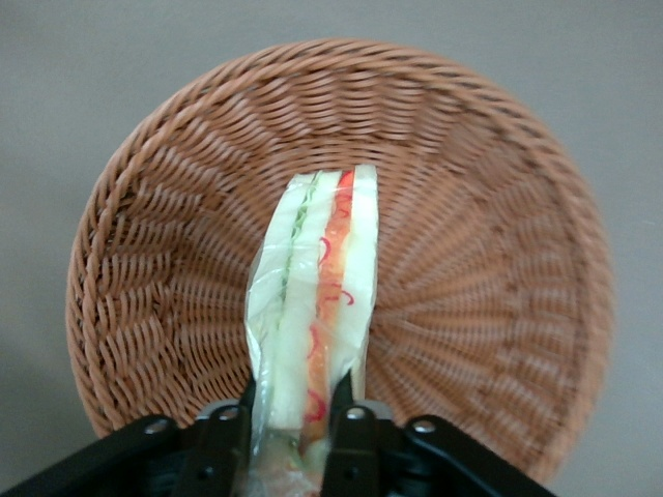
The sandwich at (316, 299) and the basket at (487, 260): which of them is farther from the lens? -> The basket, I'd say.
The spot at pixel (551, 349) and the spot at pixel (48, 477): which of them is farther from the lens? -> The spot at pixel (551, 349), I'd say.
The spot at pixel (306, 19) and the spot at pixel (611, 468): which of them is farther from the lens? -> The spot at pixel (611, 468), I'd say.
